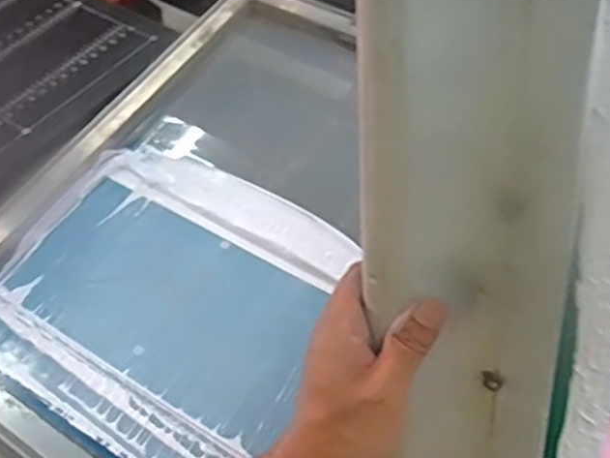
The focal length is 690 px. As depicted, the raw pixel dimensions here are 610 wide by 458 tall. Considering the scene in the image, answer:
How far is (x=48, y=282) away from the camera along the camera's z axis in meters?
0.709

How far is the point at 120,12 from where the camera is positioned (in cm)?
102.9

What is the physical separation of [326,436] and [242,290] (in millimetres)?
364

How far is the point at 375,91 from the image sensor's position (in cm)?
32.3

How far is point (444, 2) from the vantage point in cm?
29.8

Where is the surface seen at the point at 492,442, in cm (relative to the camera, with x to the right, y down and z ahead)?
(10.4, 12.0, 40.1)

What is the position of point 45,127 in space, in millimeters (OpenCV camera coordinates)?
(-342, -134, 889)

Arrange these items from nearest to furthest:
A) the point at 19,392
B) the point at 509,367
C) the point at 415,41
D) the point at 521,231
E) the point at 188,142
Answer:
the point at 415,41
the point at 521,231
the point at 509,367
the point at 19,392
the point at 188,142

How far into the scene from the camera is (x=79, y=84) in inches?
36.68

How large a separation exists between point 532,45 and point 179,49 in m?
0.653

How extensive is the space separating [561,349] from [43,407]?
1.550 ft

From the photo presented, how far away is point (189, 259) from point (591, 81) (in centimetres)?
50.0

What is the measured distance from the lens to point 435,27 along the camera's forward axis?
0.302 metres

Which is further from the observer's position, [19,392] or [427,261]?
[19,392]

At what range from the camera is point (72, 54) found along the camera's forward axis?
0.962m

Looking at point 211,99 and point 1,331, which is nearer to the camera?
point 1,331

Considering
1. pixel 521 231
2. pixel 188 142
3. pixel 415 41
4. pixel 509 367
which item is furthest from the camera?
pixel 188 142

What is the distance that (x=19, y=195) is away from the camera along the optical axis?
2.484 ft

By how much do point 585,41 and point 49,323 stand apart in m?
0.570

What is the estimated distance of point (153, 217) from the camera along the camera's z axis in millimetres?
760

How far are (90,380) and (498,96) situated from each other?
0.492m

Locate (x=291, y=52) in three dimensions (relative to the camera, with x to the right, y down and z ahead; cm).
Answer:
(-2.0, -23.2, 92.5)

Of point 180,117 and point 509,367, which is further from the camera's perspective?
point 180,117
